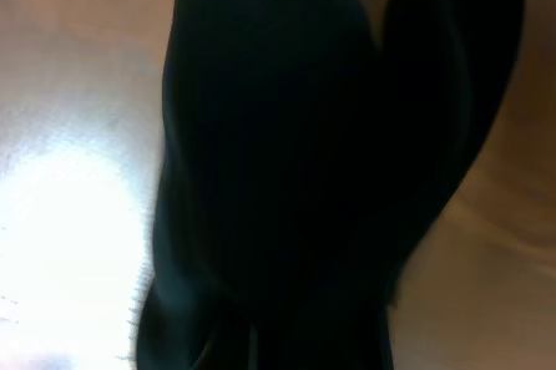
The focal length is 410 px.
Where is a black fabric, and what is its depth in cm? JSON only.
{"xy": [325, 130], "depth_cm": 27.4}
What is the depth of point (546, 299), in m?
0.351
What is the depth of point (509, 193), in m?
0.318
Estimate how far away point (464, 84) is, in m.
0.284
